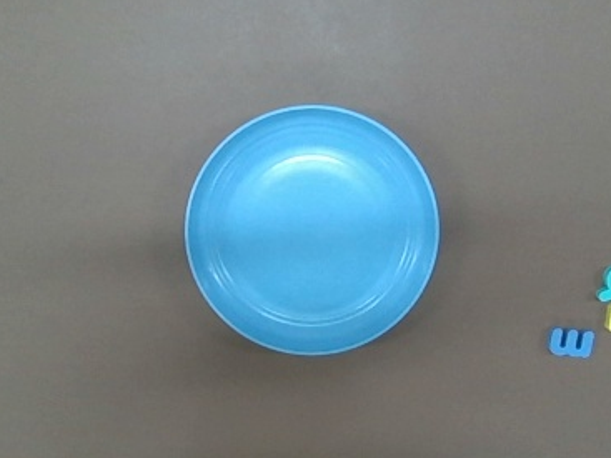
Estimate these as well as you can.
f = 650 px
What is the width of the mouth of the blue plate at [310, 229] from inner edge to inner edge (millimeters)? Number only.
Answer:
185
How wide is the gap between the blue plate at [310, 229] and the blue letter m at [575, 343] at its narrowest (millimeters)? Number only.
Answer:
122
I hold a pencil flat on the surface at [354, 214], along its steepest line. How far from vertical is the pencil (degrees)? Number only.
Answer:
89
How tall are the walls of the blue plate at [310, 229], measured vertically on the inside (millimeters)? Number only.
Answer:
19
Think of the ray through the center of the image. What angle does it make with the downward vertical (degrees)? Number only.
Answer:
9
